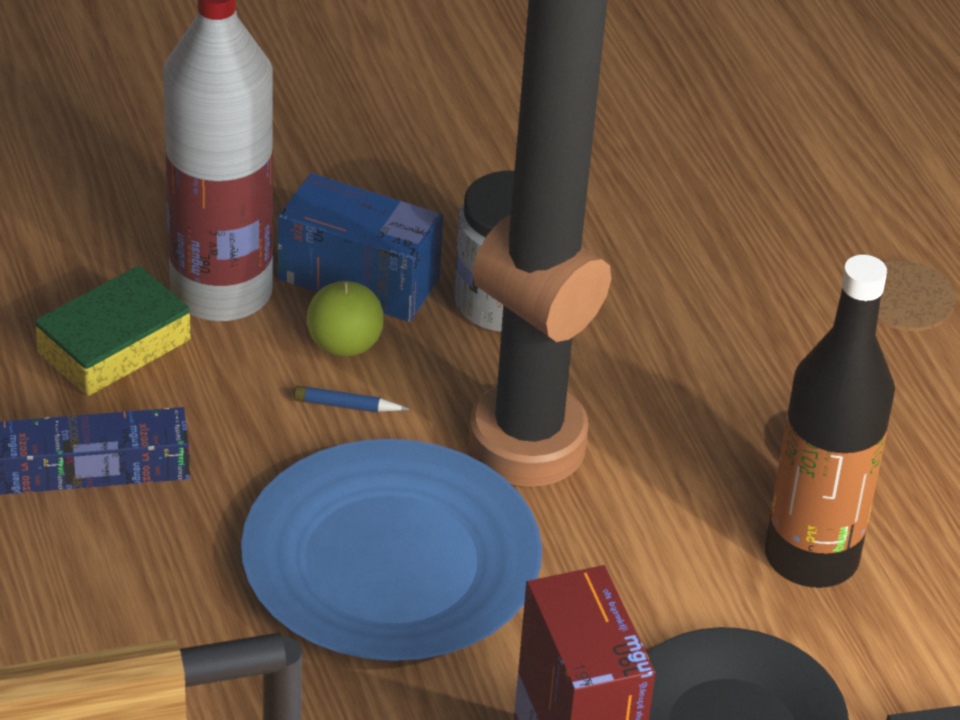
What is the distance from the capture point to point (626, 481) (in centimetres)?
235.1

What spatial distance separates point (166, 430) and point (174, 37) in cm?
56.6

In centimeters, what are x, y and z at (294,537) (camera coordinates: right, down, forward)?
(-14.5, 13.9, 227.8)

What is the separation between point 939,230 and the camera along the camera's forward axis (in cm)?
259.6

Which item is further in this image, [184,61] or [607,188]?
[607,188]

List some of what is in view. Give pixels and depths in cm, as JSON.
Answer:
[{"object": "plate", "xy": [391, 549], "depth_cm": 227.9}, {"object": "bottle", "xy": [833, 441], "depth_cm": 216.7}]

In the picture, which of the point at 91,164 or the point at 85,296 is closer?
the point at 85,296

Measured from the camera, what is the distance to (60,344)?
7.817 feet

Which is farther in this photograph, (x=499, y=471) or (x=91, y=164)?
(x=91, y=164)

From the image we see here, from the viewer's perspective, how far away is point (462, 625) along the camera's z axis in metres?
2.21

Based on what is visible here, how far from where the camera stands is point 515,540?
2.28 m

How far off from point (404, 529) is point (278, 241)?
0.32 meters

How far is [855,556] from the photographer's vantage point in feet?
7.45

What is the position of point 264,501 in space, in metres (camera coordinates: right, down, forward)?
(-0.170, 0.111, 2.291)

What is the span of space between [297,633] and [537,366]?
28.3cm

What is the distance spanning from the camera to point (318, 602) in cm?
223.2

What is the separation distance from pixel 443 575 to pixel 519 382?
163mm

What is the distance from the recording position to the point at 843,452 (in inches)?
85.57
